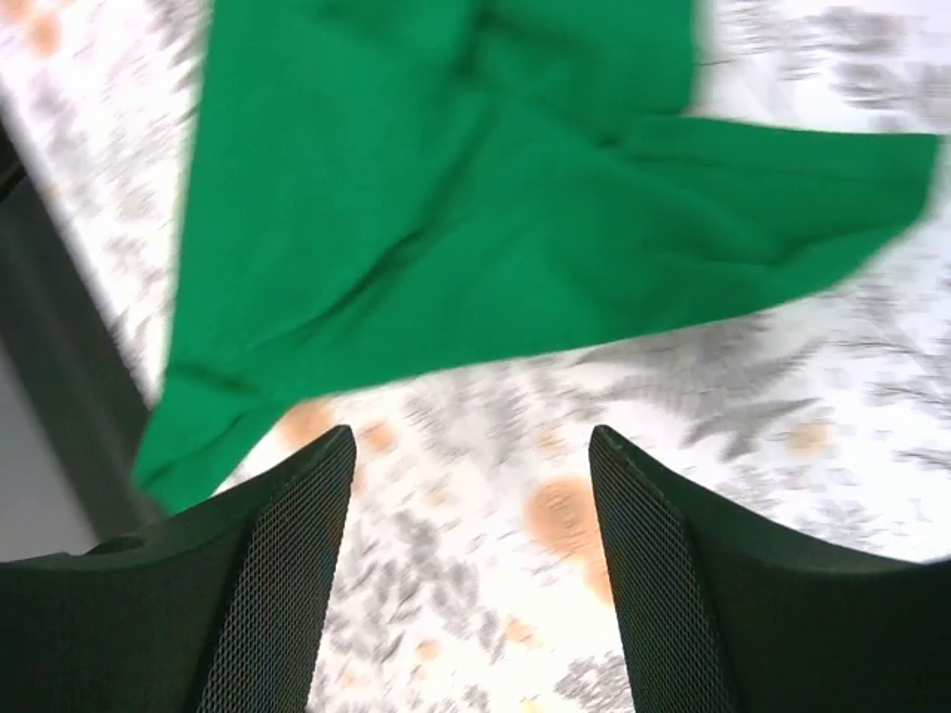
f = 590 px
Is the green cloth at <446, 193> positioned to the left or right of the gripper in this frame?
left
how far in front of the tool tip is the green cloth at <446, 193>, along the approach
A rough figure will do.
17 cm
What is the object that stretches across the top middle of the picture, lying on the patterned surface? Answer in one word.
Cloth
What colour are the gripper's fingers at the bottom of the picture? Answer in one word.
Black
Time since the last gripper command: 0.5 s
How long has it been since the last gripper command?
It has been 0.5 seconds since the last gripper command.
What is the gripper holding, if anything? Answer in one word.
Nothing
